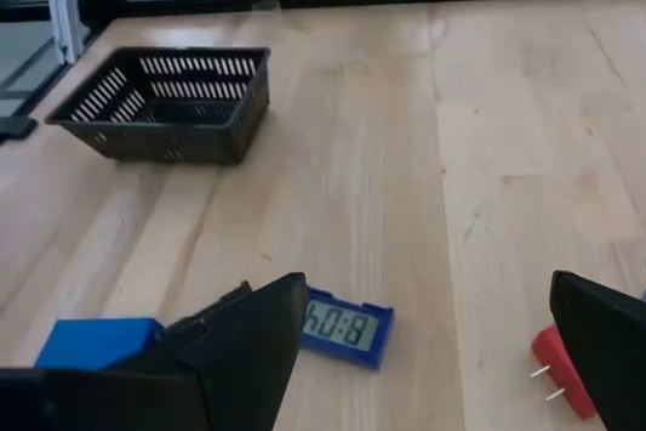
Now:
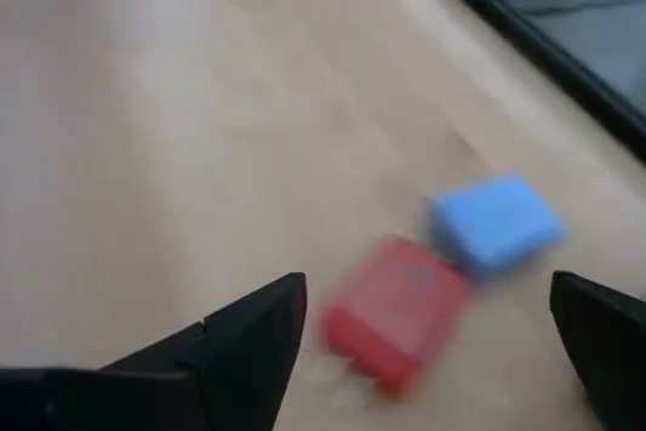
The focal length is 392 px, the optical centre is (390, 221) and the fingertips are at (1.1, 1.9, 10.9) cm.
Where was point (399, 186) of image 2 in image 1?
[629, 254]
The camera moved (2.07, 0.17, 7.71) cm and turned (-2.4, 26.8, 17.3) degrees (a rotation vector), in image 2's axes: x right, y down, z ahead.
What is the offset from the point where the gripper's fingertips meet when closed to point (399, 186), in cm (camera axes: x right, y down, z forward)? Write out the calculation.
Same point in image 1: (629, 254)
Lens distortion: small, but there's too little parallax to triangulate reliably
Depth by eye: about 23.1 cm
Right of the camera = (x - centre x) * depth / focal length = (399 - 390) * 23.1 / 392 = 0.5 cm
Down from the camera = (y - centre y) * depth / focal length = (186 - 221) * 23.1 / 392 = -2.1 cm
From the fingertips = (right, down, depth) - fingertips = (0.5, -2.1, 23.1) - (1.1, 1.9, 10.9) = (-0.6, -4.0, 12.2) cm
Between the fingers? no
